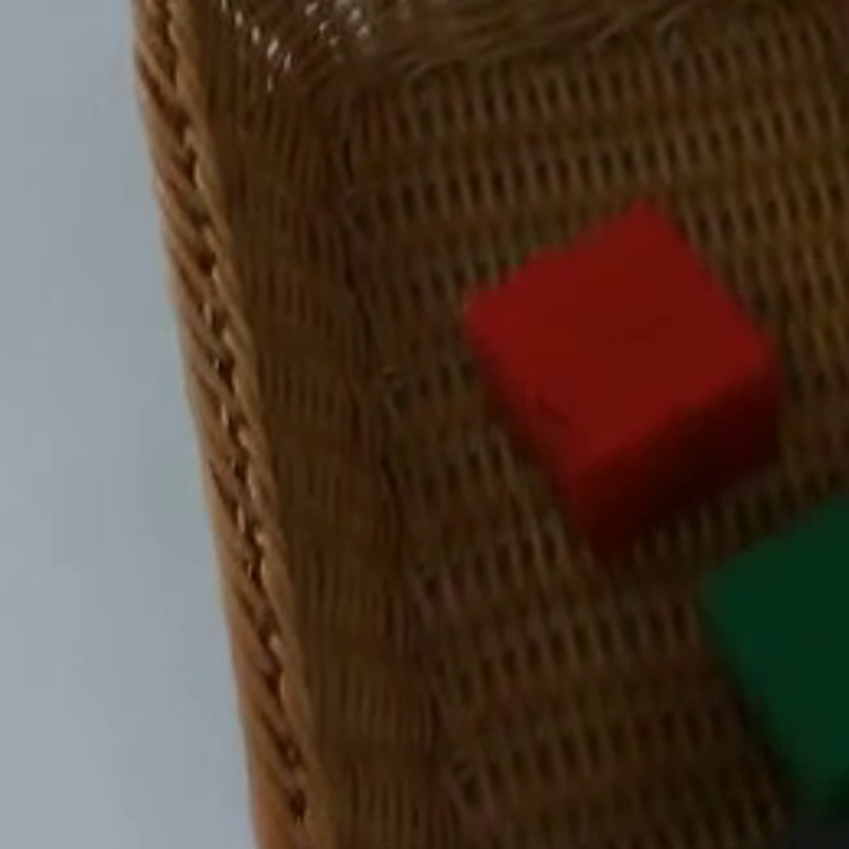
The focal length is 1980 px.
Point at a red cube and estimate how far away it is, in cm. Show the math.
Position in the image: (631, 373)
Opposite edges: (556, 250), (707, 491)
Size in the image = √((707 − 556)² + (491 − 250)²) = 284 px
Actual size ≈ 6.2 cm
Depth = focal length × actual size ÷ size in the image = 1980 × 6.2 ÷ 284 = 43.2 cm
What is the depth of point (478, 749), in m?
0.422
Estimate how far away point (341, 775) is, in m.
0.376
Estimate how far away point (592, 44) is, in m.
0.500
